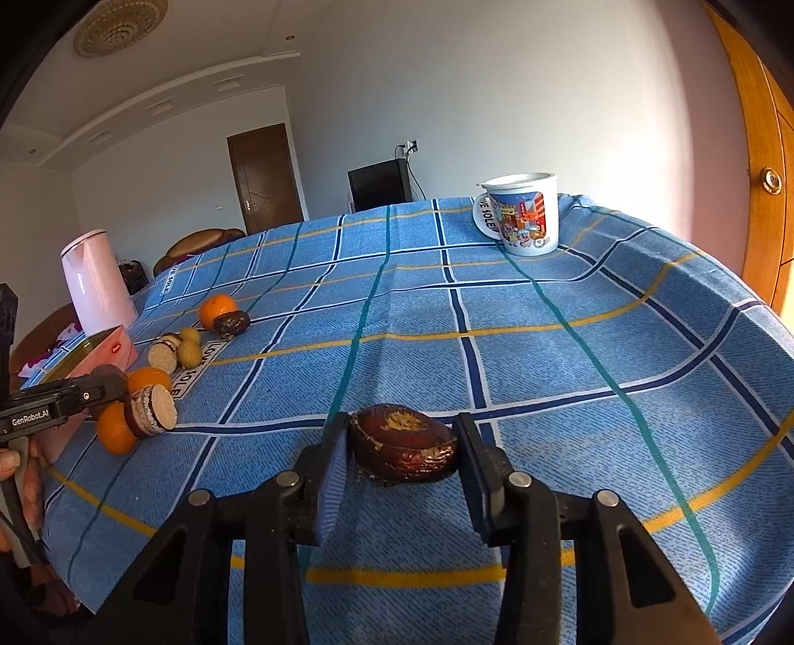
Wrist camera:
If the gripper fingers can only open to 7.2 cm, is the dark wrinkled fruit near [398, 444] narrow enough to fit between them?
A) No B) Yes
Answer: B)
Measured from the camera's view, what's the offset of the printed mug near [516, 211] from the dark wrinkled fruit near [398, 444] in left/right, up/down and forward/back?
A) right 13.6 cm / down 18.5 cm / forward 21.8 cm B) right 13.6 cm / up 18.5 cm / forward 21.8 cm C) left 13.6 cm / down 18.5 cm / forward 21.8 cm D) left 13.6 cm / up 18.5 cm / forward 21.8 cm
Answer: B)
